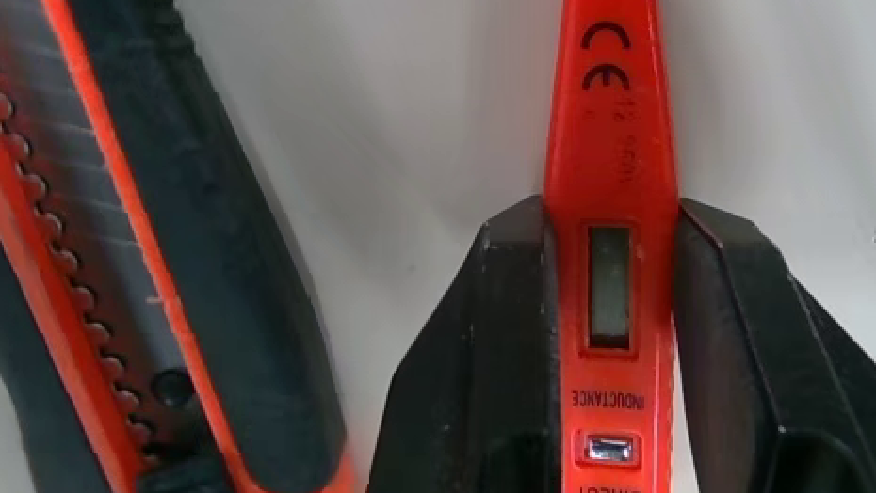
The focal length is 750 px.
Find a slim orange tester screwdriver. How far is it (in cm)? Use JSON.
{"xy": [609, 106], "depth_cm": 8.9}
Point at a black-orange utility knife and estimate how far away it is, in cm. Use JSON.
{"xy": [119, 204], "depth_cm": 9.0}
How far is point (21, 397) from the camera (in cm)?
9.1
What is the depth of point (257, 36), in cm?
9.2
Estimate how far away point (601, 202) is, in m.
0.09
